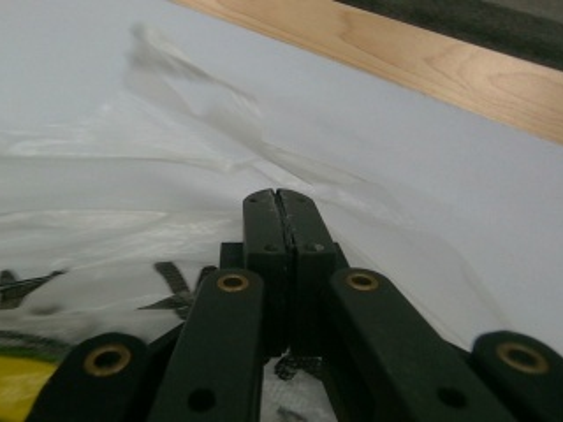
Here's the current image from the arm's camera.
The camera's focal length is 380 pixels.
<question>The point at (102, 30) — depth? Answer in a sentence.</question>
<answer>From the lens, the point at (102, 30) is about 18.3 cm away.</answer>
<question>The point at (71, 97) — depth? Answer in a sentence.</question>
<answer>From the lens, the point at (71, 97) is about 16.8 cm away.</answer>
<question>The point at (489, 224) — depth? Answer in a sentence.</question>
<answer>From the lens, the point at (489, 224) is about 13.4 cm away.</answer>
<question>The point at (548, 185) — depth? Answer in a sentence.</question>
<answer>From the lens, the point at (548, 185) is about 14.1 cm away.</answer>
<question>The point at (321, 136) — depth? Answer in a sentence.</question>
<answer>From the lens, the point at (321, 136) is about 15.0 cm away.</answer>
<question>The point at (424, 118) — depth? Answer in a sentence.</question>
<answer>From the lens, the point at (424, 118) is about 15.4 cm away.</answer>
